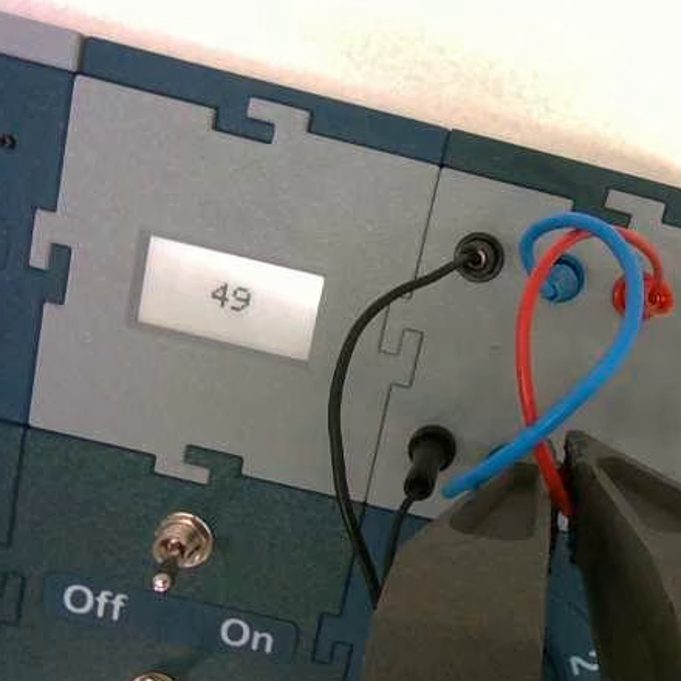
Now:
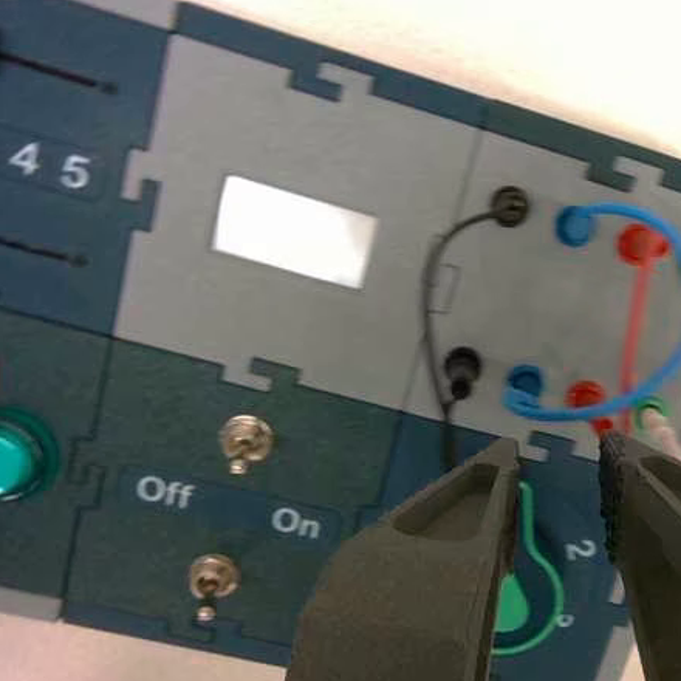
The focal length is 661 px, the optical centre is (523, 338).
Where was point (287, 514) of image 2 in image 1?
[235, 625]
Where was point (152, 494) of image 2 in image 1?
[80, 606]
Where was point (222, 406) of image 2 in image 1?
[154, 502]
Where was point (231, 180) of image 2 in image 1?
[154, 240]
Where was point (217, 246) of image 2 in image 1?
[140, 318]
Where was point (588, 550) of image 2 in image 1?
[591, 662]
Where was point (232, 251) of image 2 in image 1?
[158, 322]
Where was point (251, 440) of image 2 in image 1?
[190, 541]
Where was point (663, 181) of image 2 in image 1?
[666, 218]
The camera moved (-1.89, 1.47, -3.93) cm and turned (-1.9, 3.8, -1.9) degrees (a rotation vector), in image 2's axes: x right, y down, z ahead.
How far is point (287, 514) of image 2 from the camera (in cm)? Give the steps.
Match in image 1: (235, 625)
Lens distortion: small
Without the rotation = (235, 625) rotated by (1.9, -3.8, 1.9) degrees = (176, 597)
Shift in x = 176 - 287 = -111 px
Pixels from centre = 176 - 523 = -347 px
Depth = (focal length * move right - pixels from centre * move ahead) / shift = (661 * (-1.89) - (-347) * (-3.93)) / (-111) = (-1249.29 - 1363.71) / (-111) = -2613 / (-111) = 23.5 cm
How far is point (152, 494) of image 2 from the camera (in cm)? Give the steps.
Match in image 1: (80, 606)
Lens distortion: small
Without the rotation = (80, 606) rotated by (1.9, -3.8, 1.9) degrees = (11, 577)
Shift in x = 11 - 152 = -141 px
Pixels from centre = 11 - 523 = -512 px
Depth = (focal length * move right - pixels from centre * move ahead) / shift = (661 * (-1.89) - (-512) * (-3.93)) / (-141) = (-1249.29 - 2012.16) / (-141) = -3261.45 / (-141) = 23.1 cm
